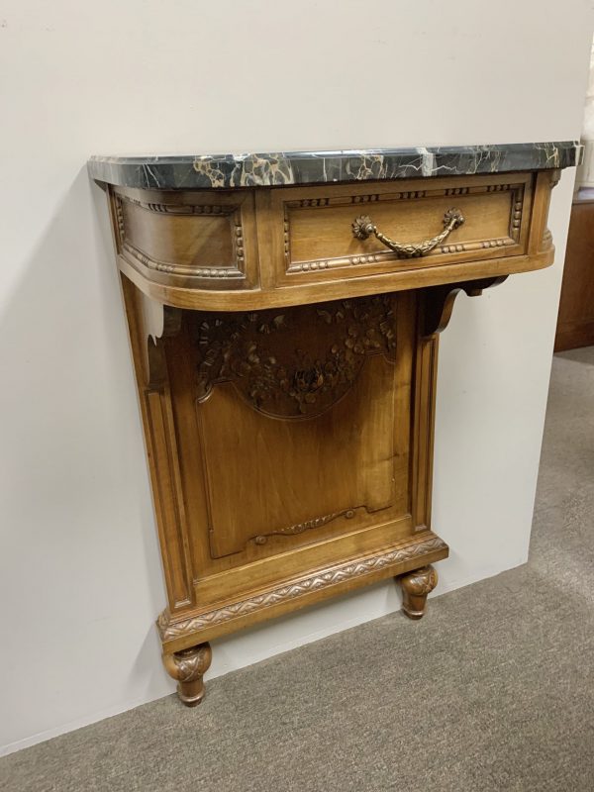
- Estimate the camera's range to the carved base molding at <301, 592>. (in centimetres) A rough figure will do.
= 156
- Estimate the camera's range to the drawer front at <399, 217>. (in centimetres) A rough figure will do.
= 114
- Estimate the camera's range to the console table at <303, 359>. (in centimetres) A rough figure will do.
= 144
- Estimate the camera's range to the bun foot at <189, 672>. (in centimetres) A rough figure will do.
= 152
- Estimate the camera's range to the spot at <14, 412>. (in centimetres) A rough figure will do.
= 133
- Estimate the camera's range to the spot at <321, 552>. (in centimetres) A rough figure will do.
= 159
